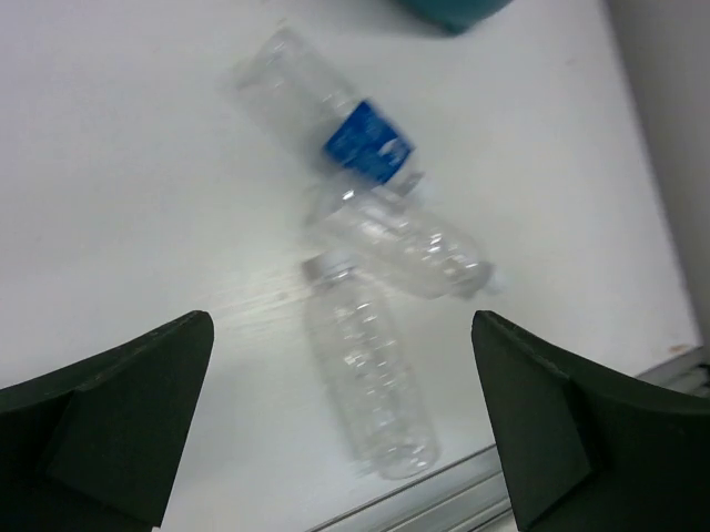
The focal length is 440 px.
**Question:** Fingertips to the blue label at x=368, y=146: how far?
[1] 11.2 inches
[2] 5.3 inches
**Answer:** 1

